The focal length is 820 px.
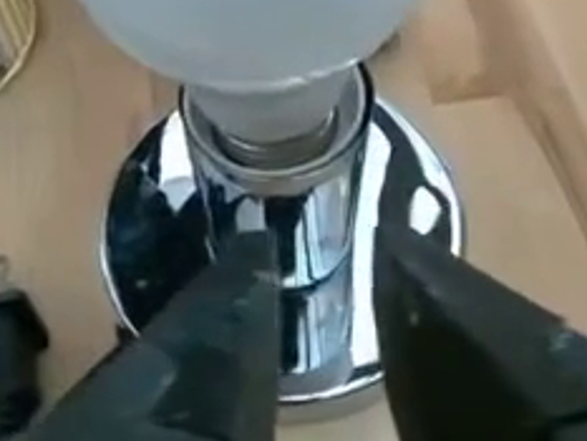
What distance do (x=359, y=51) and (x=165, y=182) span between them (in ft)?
0.382

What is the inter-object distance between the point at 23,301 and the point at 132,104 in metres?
0.076

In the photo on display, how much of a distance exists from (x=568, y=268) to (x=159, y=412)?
7.28 inches

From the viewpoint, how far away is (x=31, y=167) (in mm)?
243

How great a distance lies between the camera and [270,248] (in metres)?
0.099

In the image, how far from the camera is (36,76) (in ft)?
0.847

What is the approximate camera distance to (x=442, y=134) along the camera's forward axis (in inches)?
9.72

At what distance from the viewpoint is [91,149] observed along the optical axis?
0.805ft

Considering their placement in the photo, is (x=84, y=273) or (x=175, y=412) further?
(x=84, y=273)

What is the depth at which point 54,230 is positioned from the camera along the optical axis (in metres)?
0.232

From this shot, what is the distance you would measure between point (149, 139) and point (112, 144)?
0.063 feet

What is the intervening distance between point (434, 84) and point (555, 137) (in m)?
0.039

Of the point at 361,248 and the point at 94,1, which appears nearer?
the point at 94,1

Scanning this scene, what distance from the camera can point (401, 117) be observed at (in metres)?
0.242

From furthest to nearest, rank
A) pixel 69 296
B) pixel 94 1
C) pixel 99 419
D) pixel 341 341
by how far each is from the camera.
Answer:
pixel 69 296
pixel 341 341
pixel 94 1
pixel 99 419

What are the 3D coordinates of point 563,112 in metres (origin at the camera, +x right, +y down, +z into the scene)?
(0.082, -0.034, 0.251)

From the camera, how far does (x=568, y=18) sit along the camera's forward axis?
26.7 centimetres

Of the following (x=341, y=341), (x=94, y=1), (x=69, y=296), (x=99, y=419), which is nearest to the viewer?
(x=99, y=419)

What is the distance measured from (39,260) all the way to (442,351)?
0.169 m

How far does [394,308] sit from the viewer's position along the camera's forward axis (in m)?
0.098

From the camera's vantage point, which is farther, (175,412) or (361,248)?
(361,248)

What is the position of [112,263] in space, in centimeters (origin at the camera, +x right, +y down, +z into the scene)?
(-4.8, 1.1, 21.4)

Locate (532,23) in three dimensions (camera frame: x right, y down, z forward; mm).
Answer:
(78, -65, 266)
